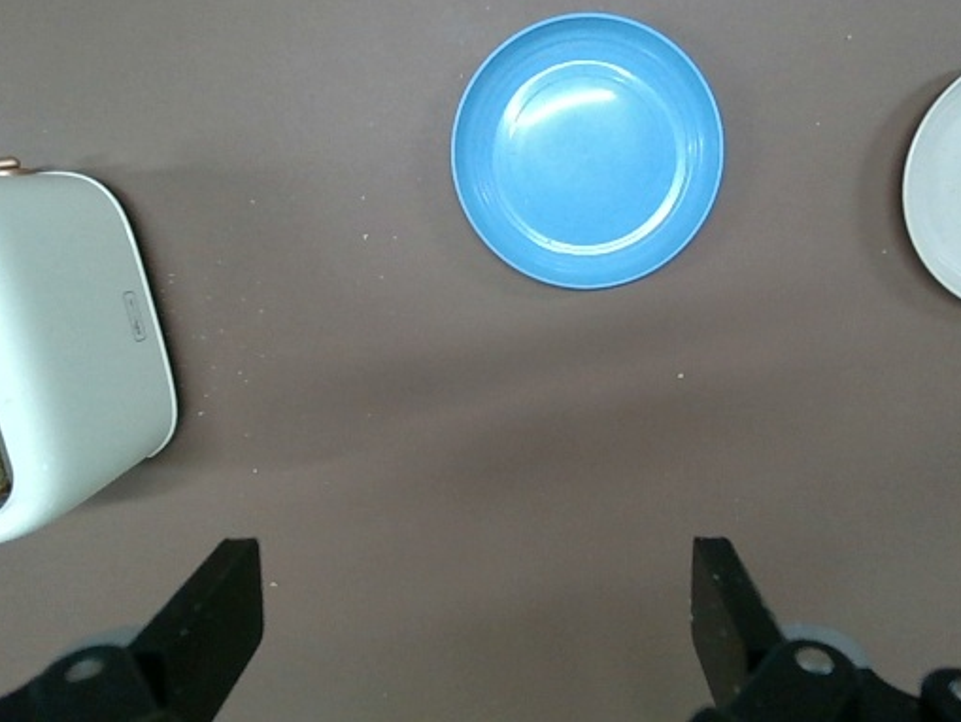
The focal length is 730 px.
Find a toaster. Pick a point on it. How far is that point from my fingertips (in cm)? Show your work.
Where the fingertips would meet: pixel (479, 553), depth ≈ 16.4 cm
Toaster: pixel (31, 250), depth ≈ 44.2 cm
Ahead = object depth - fingertip depth = 44.2 - 16.4 = 27.8 cm
Right of the fingertips ≈ -29.1 cm
Down from the fingertips ≈ -7.8 cm
Total distance = √(ahead² + right² + down²) = √(27.8² + (-29.1)² + (-7.8)²) = 41.0 cm
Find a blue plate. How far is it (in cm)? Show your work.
Pixel: (588, 137)
Opposite edges: (587, 14), (587, 288)
Size in pixels = 288 - 14 = 274 px
Real size ≈ 20.1 cm
Depth = focal length × real size / size in pixels = 730 × 20.1 / 274 = 53.6 cm
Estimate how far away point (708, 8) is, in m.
0.543
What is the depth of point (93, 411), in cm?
46.9
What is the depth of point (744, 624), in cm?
11.6
